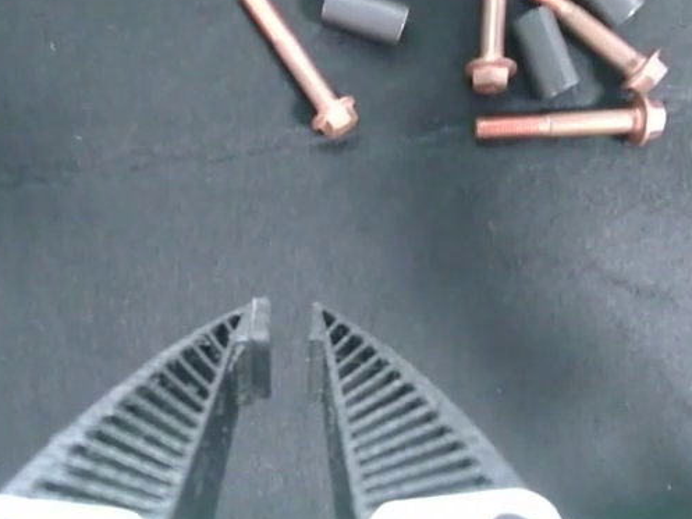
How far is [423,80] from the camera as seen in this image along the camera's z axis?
0.268 m

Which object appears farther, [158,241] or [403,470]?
[158,241]

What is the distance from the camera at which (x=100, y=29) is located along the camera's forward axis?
0.267 metres

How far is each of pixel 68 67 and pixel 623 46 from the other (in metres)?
0.234

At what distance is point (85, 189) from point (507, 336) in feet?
0.620

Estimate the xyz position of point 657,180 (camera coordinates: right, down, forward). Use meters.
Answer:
(0.128, -0.033, 0.267)

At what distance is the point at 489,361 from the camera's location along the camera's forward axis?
265 mm

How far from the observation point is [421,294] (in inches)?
10.45

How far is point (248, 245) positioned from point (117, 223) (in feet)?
0.188

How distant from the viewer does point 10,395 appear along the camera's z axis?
263 mm

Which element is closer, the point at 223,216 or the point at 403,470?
the point at 403,470

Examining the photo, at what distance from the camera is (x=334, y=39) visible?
0.268m

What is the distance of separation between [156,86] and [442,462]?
224mm

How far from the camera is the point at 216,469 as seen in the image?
10.8cm

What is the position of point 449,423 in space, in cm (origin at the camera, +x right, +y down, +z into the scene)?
(1.6, 2.6, 10.0)

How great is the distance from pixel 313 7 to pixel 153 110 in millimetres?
82

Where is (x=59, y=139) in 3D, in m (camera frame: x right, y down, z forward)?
(-0.124, -0.052, 0.266)

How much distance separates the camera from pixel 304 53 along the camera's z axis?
26.2cm

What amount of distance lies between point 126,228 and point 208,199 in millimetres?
37

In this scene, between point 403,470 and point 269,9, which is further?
point 269,9

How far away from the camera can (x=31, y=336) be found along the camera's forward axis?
264mm
